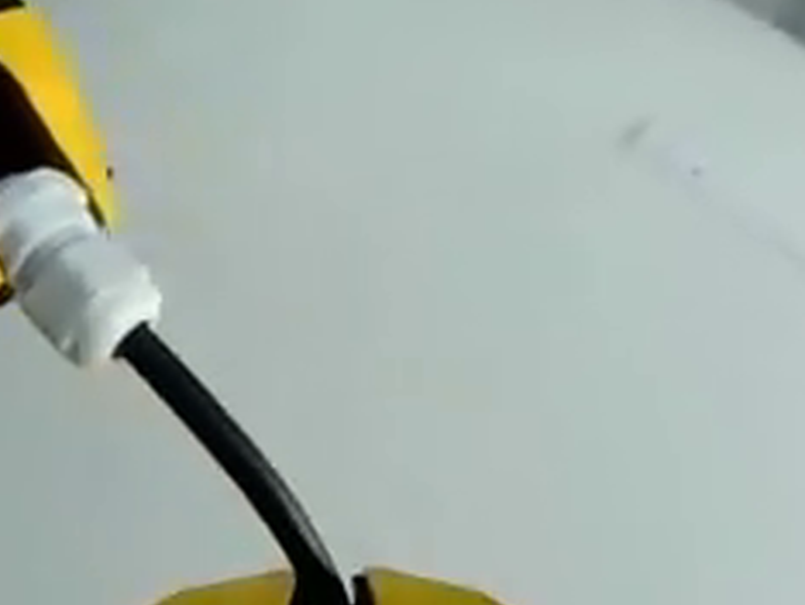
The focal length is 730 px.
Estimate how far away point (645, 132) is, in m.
0.564
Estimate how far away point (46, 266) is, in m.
0.107
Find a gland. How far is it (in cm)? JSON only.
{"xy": [73, 287], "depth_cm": 10.4}
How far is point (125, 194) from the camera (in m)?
0.406
